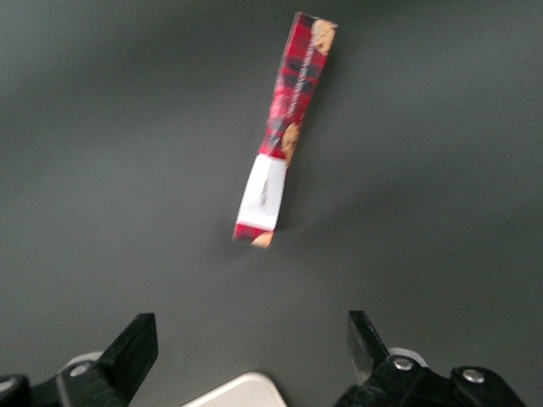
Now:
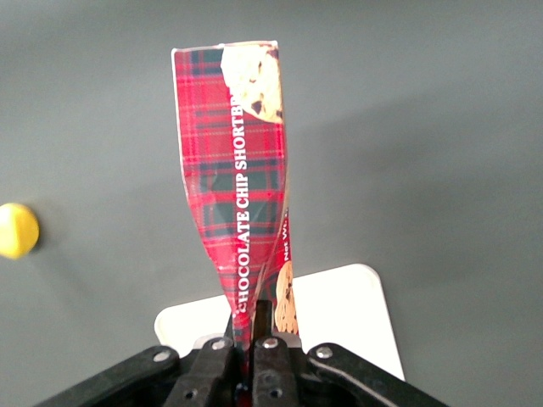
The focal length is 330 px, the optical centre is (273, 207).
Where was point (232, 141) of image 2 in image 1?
moved
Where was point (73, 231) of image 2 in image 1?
out of view
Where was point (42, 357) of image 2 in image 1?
out of view
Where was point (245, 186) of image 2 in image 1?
moved
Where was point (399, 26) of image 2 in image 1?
[232, 122]
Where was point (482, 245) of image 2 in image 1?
hidden
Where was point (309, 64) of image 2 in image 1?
[153, 166]
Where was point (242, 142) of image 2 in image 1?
moved
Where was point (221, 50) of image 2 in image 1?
moved
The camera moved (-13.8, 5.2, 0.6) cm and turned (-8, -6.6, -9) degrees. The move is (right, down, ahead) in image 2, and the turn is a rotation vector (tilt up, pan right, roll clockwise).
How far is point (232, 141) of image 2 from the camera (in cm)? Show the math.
Match in image 1: it moved, so can't triangulate
Estimated depth ≈ 12.4 cm
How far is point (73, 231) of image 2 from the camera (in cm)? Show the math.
Match in image 1: out of view, so can't triangulate
Estimated depth ≈ 52.6 cm
